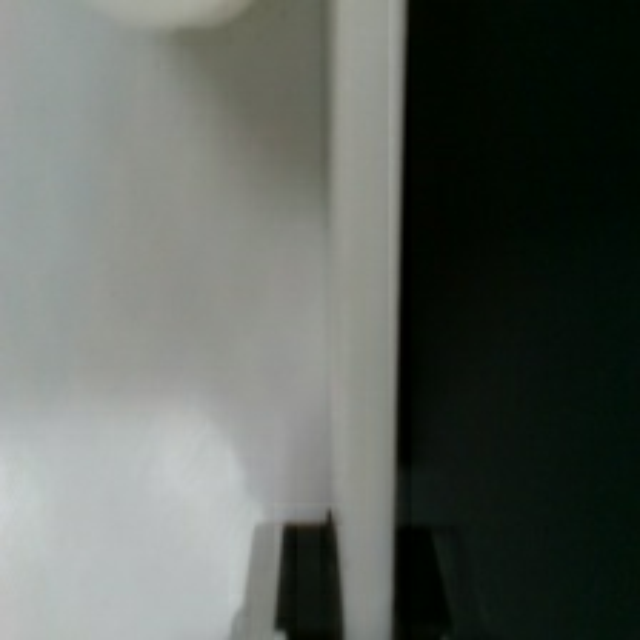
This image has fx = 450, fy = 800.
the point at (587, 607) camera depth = 11.3 cm
